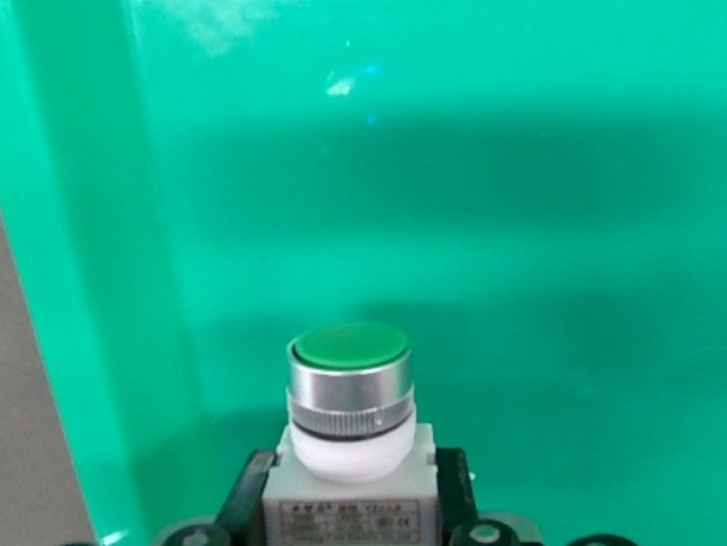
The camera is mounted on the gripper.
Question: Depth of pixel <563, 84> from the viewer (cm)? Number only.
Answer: 15.5

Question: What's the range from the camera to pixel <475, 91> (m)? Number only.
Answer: 0.157

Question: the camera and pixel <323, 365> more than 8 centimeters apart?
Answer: yes

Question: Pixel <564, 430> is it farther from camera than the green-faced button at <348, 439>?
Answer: yes

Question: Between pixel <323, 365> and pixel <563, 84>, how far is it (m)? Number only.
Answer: 0.088

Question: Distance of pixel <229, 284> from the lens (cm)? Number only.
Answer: 17.7

